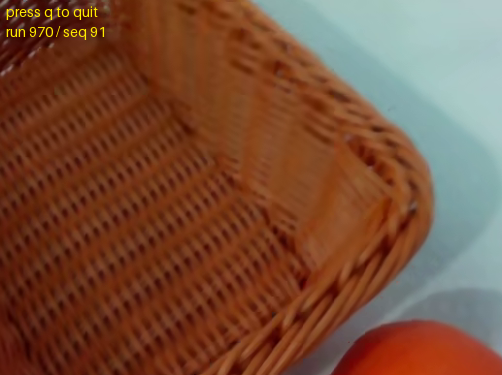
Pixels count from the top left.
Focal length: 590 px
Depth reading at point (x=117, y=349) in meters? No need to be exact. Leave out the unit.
0.31
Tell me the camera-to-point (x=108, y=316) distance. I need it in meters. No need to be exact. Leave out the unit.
0.32
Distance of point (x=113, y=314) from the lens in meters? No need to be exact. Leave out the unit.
0.32
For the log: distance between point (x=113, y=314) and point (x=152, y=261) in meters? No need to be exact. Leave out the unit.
0.03
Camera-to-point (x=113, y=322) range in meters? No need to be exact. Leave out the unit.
0.31
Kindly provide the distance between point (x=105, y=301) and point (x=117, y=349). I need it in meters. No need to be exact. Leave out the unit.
0.03
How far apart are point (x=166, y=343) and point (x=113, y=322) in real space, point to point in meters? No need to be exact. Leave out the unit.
0.03
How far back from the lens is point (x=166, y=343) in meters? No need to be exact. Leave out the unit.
0.30
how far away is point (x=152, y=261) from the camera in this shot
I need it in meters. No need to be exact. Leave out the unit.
0.33
